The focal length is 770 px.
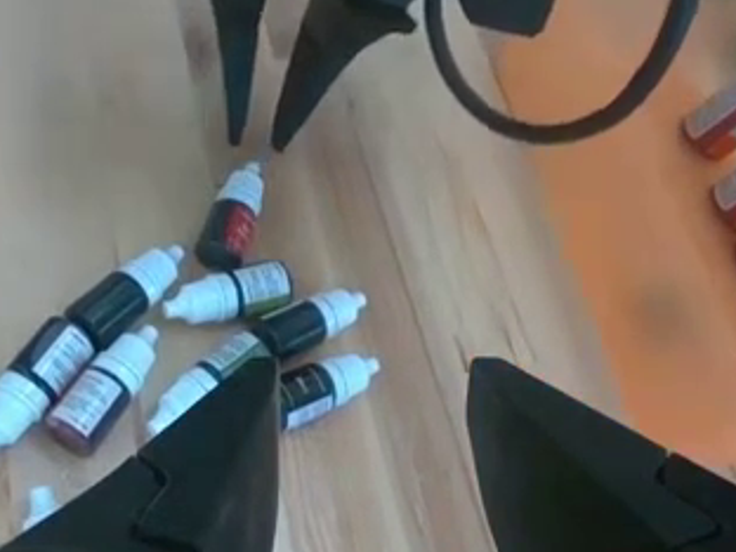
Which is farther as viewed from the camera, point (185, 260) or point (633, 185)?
point (633, 185)

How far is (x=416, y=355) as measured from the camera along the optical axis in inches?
12.56

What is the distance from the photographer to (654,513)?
0.216 ft

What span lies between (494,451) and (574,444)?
0.019m

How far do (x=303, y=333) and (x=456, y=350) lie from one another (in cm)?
7.8

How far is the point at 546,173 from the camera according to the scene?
1.336 ft

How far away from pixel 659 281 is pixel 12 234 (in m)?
0.310

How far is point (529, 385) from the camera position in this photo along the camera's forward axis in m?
0.096

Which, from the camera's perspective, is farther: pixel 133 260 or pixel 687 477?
pixel 133 260

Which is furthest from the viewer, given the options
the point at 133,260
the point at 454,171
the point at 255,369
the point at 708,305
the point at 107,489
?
the point at 708,305

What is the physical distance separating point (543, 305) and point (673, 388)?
74 mm

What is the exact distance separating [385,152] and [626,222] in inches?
5.56

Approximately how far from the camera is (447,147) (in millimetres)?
384

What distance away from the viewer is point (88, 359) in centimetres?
24.4

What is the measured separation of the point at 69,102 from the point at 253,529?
0.263m

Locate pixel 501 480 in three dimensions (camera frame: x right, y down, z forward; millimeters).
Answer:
(16, 24, 94)

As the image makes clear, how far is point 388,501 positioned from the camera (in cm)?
28.4

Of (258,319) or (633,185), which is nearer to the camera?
(258,319)

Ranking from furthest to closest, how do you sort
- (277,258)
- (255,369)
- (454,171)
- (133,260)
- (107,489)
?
1. (454,171)
2. (277,258)
3. (133,260)
4. (255,369)
5. (107,489)

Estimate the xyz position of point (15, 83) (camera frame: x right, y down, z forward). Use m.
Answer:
(-0.141, -0.077, 0.293)

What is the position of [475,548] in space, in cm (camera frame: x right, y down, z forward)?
(3.9, 10.1, 29.1)

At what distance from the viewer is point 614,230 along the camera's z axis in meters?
0.410

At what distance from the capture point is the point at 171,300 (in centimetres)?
26.8
